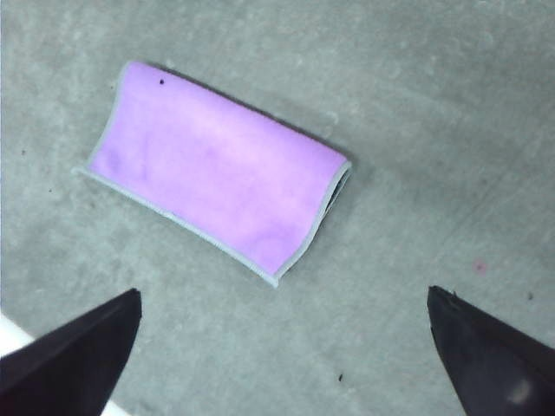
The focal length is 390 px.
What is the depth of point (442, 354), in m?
0.104
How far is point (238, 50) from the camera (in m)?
0.365
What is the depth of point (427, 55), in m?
0.319
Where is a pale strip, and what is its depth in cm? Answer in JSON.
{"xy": [9, 342], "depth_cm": 39.0}
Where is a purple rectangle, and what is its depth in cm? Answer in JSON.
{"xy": [218, 173], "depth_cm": 34.8}
